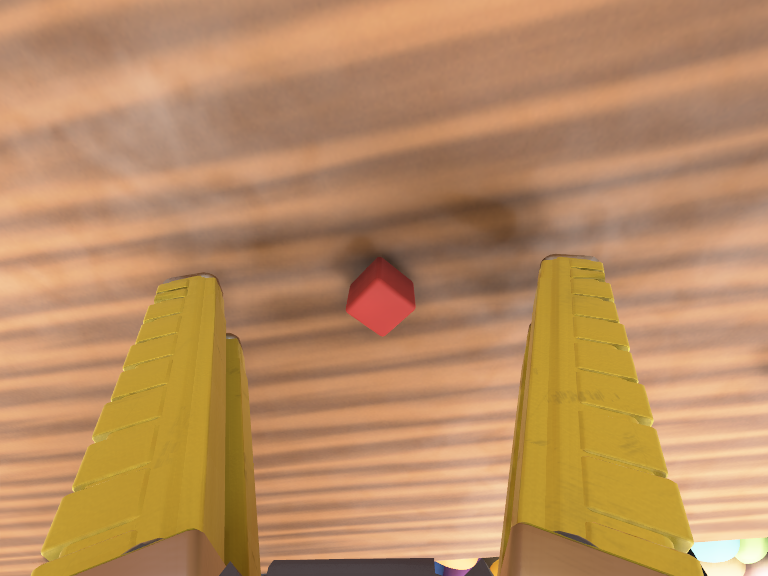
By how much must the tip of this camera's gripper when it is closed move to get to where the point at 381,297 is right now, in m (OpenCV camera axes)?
(0.001, -0.005, -0.005)

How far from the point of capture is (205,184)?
141 millimetres

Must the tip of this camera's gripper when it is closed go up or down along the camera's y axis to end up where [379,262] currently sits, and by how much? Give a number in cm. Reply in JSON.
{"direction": "up", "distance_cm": 1.9}

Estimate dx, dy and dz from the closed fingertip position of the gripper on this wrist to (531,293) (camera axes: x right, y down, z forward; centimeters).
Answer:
(7.1, -0.6, 1.8)

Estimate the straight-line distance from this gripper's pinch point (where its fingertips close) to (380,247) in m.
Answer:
0.027

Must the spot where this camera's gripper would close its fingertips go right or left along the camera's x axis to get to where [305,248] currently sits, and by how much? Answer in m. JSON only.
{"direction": "left", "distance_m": 0.033}

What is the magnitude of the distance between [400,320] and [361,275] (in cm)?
2.7

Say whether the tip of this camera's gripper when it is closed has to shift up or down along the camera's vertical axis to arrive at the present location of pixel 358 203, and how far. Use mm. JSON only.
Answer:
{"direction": "up", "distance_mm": 43}

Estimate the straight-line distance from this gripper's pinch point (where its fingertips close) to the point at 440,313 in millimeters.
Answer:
39

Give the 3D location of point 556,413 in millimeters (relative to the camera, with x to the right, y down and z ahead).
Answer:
(35, 25, 71)

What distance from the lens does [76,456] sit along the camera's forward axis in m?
0.241

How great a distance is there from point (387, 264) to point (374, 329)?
0.095ft

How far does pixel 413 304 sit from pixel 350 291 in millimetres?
30

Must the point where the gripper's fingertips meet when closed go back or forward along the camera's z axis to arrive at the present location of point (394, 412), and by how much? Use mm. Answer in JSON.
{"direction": "forward", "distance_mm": 64}

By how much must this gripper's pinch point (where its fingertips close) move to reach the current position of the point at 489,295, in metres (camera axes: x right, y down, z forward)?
(0.052, -0.005, 0.019)

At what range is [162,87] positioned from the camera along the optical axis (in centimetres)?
12.3

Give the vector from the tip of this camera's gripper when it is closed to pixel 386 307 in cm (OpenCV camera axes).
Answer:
(0.3, -0.1, -0.3)

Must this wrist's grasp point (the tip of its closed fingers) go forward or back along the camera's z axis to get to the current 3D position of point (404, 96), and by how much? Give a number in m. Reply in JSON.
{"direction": "back", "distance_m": 0.023}

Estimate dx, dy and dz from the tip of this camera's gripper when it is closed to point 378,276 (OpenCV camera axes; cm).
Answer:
(0.0, -1.3, -0.7)

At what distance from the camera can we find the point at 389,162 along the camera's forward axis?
0.443 ft
